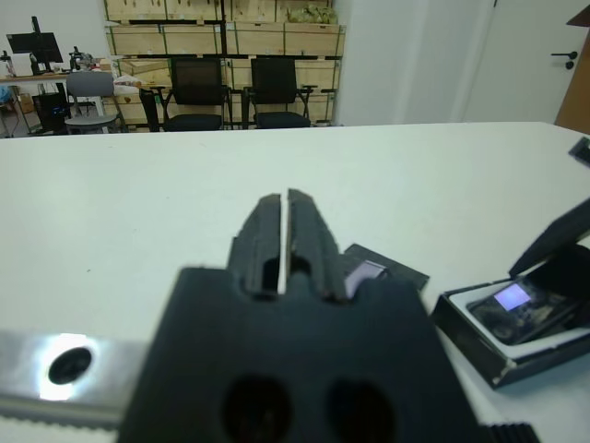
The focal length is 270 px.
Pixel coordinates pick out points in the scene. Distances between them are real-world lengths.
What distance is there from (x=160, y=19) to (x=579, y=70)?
127.33 inches

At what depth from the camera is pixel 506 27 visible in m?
2.136

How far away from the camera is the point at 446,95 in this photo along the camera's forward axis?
2601 millimetres

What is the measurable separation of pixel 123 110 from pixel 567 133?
2792 millimetres

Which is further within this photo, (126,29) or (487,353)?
(126,29)

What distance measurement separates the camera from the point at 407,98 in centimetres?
262.2

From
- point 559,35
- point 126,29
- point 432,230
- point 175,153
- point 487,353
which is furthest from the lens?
point 126,29

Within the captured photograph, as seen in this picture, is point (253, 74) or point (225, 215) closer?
point (225, 215)

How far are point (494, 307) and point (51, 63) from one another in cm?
386.1

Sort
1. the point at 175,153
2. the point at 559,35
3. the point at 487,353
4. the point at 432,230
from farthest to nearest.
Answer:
the point at 559,35, the point at 175,153, the point at 432,230, the point at 487,353

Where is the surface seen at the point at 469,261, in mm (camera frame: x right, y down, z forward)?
(157, 32, 226)

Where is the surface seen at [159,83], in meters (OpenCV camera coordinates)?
(-1.129, -1.302, 2.526)

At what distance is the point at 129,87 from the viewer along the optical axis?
2.277 m

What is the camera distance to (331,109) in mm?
2732

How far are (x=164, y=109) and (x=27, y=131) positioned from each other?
179.1cm

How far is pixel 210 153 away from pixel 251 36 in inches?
98.01

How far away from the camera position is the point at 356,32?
7.774ft

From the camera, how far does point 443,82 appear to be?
2.551 m

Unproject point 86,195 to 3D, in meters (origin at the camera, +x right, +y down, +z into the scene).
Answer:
(-0.244, -0.035, 0.339)

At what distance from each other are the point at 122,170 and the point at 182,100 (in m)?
2.255

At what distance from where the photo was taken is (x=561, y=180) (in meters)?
0.387

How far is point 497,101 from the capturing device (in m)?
2.302
